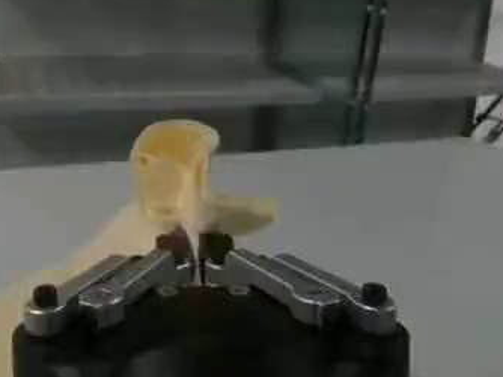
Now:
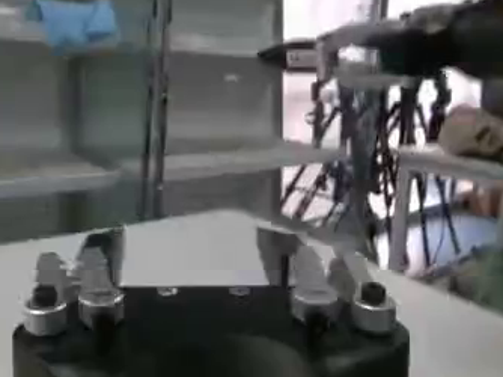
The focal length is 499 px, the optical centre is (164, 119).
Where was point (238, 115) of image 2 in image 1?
[437, 36]
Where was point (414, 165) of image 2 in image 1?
out of view
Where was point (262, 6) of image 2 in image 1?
out of view
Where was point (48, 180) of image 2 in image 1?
[261, 92]
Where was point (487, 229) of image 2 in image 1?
out of view
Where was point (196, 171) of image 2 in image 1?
[398, 93]
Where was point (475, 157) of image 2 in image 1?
out of view
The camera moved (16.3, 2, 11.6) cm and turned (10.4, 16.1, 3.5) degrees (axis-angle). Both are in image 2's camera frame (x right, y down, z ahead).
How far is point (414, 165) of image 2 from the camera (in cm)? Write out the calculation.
Same point in image 1: out of view, so can't triangulate
Estimated depth ≈ 143.8 cm
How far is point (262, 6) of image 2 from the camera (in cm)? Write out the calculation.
Same point in image 1: out of view, so can't triangulate
Estimated depth ≈ 204.5 cm
